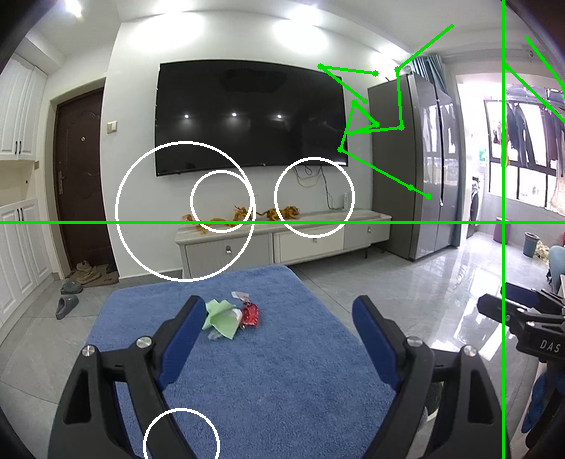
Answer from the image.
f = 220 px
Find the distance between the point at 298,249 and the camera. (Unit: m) ~1.57 metres
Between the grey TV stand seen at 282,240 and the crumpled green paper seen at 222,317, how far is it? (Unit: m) ~1.13 metres
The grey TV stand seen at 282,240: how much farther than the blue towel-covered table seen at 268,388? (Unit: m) ~1.23 metres
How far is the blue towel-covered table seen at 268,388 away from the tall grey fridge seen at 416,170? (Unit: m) ~1.88 metres
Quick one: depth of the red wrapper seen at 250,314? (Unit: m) ~0.44 metres
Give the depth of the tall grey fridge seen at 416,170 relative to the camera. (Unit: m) ~1.50 metres
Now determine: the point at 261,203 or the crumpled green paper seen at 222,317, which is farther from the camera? The point at 261,203
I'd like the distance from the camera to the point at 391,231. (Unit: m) ~1.90 metres
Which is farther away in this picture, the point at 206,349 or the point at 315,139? The point at 315,139
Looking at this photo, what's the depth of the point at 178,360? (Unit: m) ~0.07 metres
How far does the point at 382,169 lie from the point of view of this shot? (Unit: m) ~1.87 metres
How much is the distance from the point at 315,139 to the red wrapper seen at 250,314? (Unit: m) ~1.56 metres
